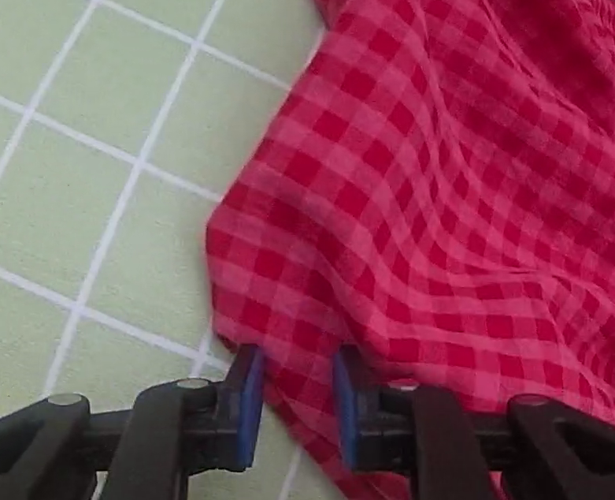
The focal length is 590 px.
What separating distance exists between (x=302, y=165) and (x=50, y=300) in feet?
0.262

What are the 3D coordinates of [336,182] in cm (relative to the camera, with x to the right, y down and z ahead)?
(0.8, -1.8, 15.2)

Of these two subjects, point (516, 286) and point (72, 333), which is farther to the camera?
point (516, 286)

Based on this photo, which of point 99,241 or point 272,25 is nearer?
point 99,241

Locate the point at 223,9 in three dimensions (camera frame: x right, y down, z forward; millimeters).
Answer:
(-29, -83, 190)

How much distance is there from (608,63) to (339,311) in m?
0.169

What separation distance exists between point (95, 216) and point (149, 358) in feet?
0.143

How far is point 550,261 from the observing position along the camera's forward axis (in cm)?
21.3

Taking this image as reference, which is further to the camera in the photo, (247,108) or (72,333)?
(247,108)

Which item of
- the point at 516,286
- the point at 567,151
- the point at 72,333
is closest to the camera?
the point at 72,333

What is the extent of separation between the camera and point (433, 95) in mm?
174

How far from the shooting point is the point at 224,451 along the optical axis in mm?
97

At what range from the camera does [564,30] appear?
0.700 ft

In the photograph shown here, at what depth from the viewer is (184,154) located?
0.176 m

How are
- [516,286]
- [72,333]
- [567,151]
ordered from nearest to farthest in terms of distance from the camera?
[72,333] → [516,286] → [567,151]

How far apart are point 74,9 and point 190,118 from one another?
0.180 ft

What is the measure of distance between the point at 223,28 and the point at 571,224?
0.151 m

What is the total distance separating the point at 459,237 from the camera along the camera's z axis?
19.4 centimetres

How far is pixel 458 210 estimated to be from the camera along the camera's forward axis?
196 mm

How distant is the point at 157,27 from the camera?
0.179m

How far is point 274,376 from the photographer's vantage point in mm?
162

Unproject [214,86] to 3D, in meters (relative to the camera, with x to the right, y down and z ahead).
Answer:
(-0.030, -0.053, 0.183)

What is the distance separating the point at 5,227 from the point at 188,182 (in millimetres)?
57
